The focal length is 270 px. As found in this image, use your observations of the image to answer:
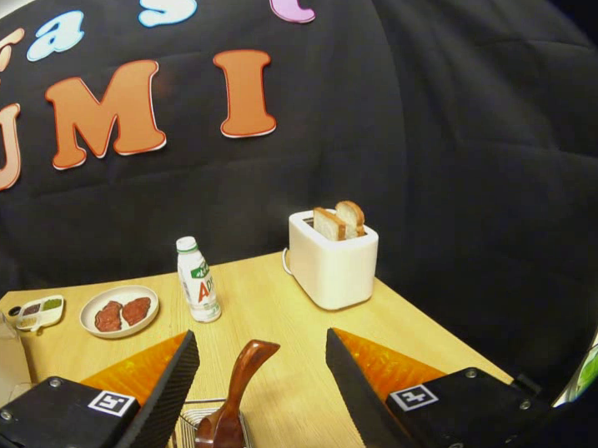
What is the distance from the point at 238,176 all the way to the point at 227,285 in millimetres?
339

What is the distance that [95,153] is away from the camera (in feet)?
1.799

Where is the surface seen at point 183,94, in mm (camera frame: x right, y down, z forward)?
(-298, -396, 586)

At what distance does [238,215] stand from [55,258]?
0.652 meters

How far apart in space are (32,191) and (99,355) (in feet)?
2.004

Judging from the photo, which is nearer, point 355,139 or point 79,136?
point 79,136

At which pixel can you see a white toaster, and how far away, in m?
(331,261), 0.439 m

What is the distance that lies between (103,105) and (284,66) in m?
0.535

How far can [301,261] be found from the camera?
538 mm

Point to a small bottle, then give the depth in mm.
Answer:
(196, 291), 444 mm

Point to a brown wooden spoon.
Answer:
(238,390)

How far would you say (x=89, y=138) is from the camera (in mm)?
526

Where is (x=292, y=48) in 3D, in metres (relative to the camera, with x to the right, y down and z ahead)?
(0.004, -0.592, 0.637)

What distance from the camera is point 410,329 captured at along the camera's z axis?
1.320 ft

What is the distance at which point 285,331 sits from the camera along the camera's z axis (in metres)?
0.442

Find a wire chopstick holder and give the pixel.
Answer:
[217, 445]

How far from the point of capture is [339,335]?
0.461 ft

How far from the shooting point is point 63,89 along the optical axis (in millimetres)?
430

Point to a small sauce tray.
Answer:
(37, 313)

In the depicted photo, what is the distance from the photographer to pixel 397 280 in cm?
94.6

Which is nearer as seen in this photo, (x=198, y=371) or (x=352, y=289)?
(x=198, y=371)

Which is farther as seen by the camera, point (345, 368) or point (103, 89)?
point (103, 89)
